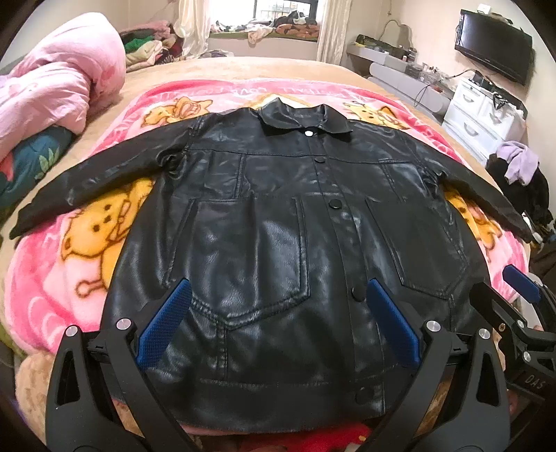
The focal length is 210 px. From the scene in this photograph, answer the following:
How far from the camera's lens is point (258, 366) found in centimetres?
13.3

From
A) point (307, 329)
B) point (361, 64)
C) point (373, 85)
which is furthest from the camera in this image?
point (361, 64)

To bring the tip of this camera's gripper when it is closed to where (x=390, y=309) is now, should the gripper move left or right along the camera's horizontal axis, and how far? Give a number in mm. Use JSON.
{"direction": "right", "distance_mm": 51}

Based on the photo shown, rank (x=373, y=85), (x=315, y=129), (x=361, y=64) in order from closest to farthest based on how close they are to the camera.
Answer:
1. (x=315, y=129)
2. (x=373, y=85)
3. (x=361, y=64)

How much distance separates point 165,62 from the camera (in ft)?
4.468

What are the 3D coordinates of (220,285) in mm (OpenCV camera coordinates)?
(-48, 53, 170)

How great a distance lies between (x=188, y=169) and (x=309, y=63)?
1.466m

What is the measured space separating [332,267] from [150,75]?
4.948 feet

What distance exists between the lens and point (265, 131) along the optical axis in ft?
1.235

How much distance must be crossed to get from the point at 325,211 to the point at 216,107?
0.426 metres

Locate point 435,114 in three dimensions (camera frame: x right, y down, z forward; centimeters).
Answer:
(124.1, -84.5, 118.3)

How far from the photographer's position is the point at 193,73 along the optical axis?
877 mm

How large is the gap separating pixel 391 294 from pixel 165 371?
16.3 cm

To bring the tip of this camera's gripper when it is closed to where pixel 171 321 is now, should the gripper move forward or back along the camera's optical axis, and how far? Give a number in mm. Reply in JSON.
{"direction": "back", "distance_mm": 46}

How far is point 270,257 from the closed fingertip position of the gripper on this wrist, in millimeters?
63

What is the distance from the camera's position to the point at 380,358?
0.141 meters

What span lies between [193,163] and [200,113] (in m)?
0.242

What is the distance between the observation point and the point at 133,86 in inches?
31.29

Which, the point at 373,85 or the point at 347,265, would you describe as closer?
the point at 347,265

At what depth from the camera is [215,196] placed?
0.252 meters

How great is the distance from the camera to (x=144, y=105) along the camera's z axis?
50.4 centimetres

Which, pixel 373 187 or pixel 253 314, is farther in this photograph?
pixel 373 187

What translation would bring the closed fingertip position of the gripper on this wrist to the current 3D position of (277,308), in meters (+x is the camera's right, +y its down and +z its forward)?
(0.000, 0.035, 0.033)

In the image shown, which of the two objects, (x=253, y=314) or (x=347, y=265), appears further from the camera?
(x=347, y=265)

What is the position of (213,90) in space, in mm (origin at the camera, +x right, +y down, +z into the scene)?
(-209, -426, 580)

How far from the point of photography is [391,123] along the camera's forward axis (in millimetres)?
517

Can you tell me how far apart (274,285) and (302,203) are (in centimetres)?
11.0
